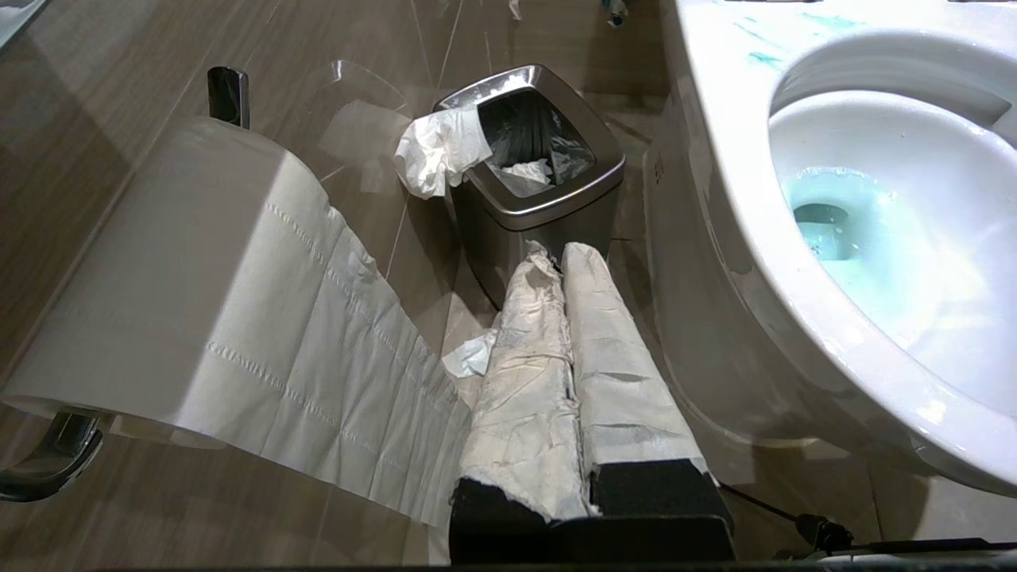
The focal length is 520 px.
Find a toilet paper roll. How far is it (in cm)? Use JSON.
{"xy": [227, 332], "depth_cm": 17.0}
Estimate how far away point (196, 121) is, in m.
0.186
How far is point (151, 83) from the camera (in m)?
0.244
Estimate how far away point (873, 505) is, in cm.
71.5
